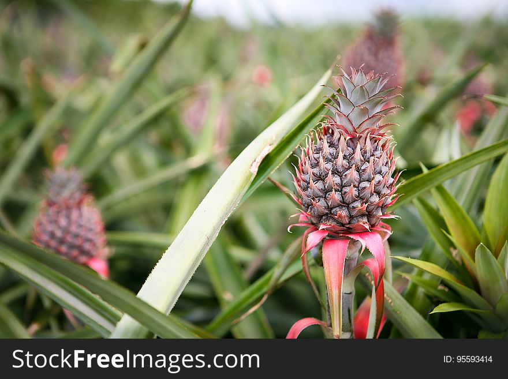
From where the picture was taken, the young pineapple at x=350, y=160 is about 54.8 cm away.
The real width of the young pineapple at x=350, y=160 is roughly 8.8 cm.
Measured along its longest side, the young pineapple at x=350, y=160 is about 15.0 cm.
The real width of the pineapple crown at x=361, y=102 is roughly 6.8 cm.
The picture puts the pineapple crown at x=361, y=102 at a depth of 54.3 cm.
